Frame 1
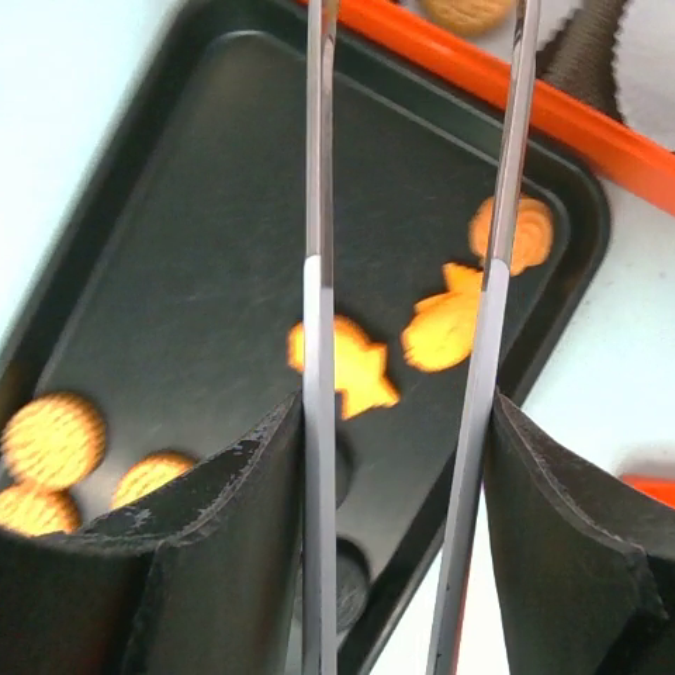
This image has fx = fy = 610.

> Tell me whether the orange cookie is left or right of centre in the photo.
left
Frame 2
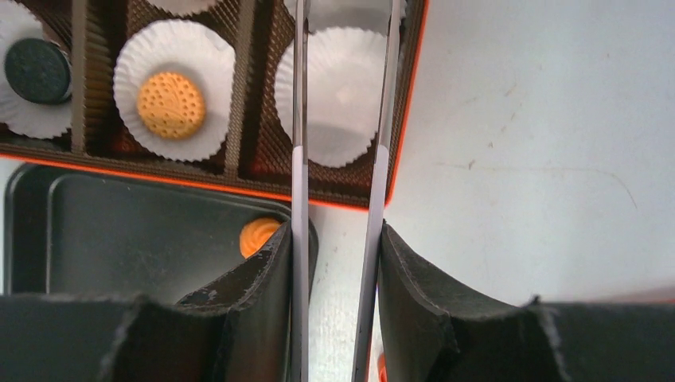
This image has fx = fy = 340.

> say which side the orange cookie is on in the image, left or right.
left
